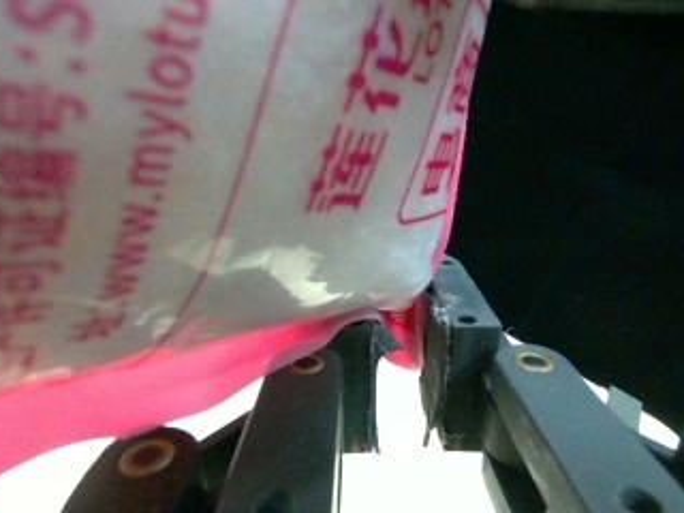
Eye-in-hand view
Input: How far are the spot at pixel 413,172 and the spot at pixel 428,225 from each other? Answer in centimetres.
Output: about 1.3cm
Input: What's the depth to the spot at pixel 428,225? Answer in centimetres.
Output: about 7.5cm
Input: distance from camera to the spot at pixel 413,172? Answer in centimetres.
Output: about 6.5cm
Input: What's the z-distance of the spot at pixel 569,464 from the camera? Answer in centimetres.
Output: about 5.2cm
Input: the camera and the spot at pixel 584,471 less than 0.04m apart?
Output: no
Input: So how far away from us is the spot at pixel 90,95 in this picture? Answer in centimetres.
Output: about 3.6cm
